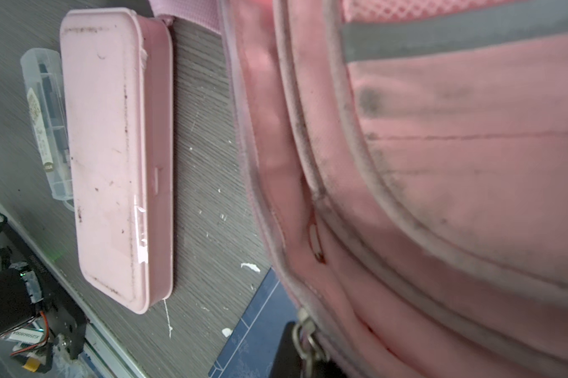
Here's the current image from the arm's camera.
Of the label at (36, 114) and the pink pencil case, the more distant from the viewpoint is the label.
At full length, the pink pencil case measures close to 19.7cm.
